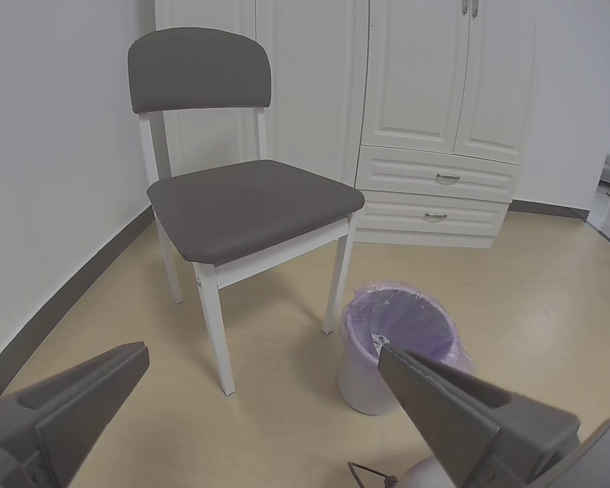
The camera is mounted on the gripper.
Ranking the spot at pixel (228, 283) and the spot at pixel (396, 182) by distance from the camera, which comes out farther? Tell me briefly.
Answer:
the spot at pixel (396, 182)
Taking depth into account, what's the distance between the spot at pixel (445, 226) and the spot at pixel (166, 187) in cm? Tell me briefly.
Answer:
Around 116.1 cm, point to point.
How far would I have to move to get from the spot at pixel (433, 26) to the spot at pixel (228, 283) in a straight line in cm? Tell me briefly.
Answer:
Around 107.4 cm.
